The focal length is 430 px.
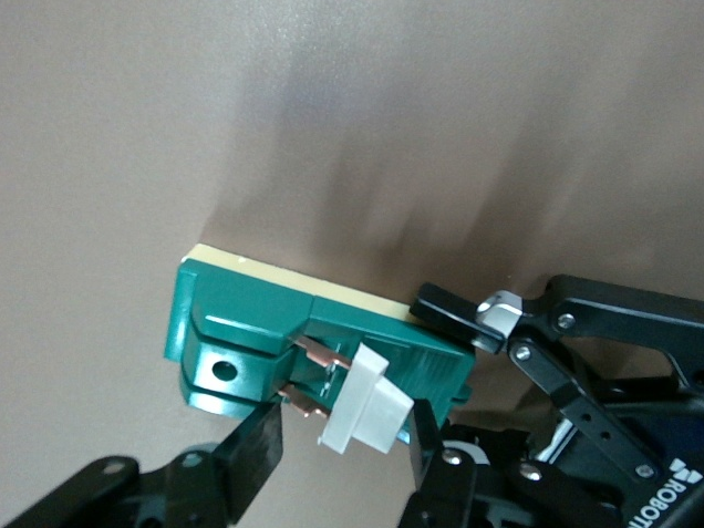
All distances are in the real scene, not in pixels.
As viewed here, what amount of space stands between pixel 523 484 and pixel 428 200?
10.4 centimetres

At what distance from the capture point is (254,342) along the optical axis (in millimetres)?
141

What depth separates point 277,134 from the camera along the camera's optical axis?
160mm

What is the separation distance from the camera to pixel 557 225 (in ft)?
0.563

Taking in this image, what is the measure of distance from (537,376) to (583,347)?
55 mm

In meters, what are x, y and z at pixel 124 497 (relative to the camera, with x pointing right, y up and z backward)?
(-0.058, -0.059, -0.108)

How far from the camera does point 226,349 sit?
0.141 m

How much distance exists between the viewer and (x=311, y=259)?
17.8cm

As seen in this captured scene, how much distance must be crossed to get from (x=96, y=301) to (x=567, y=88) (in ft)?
0.684

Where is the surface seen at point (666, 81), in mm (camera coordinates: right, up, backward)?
(113, 65, -151)

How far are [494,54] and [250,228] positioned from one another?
11.1cm

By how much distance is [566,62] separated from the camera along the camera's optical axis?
15.0cm

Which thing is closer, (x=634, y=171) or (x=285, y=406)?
(x=634, y=171)

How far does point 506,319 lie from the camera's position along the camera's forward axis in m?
0.155

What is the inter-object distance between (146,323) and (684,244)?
0.761 ft

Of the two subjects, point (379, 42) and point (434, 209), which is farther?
point (434, 209)

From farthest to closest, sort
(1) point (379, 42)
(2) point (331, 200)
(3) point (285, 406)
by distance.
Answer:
(3) point (285, 406) → (2) point (331, 200) → (1) point (379, 42)

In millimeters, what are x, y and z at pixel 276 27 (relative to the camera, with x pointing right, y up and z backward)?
(-26, 82, -147)

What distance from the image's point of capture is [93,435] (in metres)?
0.215

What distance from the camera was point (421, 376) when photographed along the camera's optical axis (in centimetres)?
16.4

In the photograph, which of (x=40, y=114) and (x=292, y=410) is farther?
(x=292, y=410)

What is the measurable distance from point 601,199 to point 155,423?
0.227m

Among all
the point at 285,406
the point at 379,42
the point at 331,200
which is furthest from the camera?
the point at 285,406
